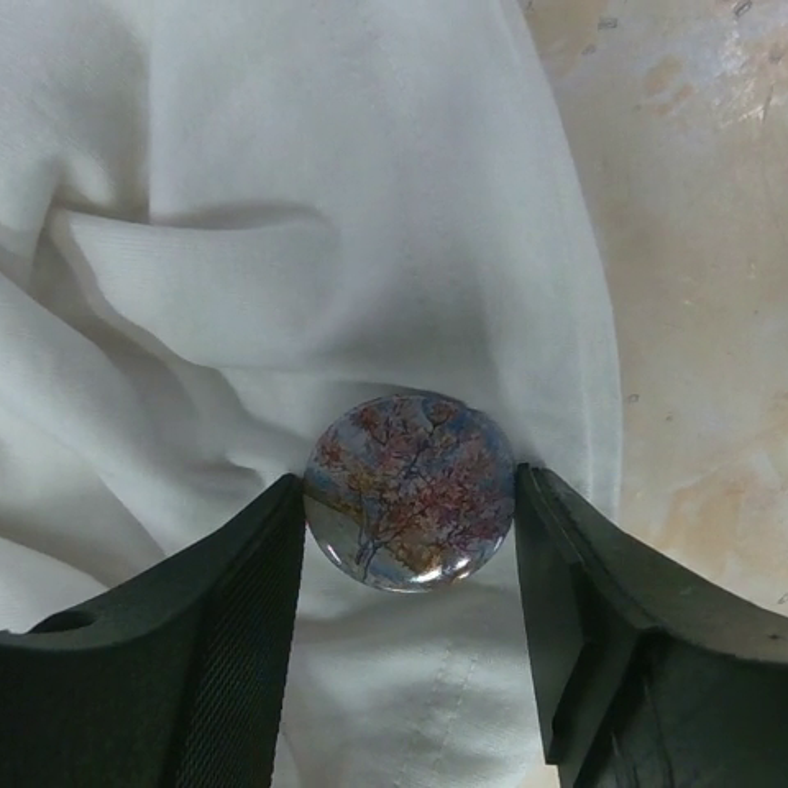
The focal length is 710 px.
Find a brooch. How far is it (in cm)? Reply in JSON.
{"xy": [411, 490], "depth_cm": 14.1}
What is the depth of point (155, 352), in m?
0.138
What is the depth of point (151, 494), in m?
0.137
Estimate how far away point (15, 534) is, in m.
0.162
